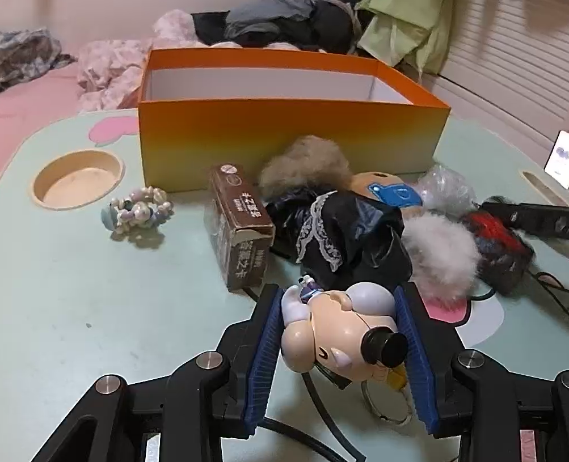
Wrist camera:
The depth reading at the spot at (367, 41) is 112.3 centimetres.
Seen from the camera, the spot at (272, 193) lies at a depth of 21.5 centimetres.
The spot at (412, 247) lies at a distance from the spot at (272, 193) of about 9.0 centimetres.
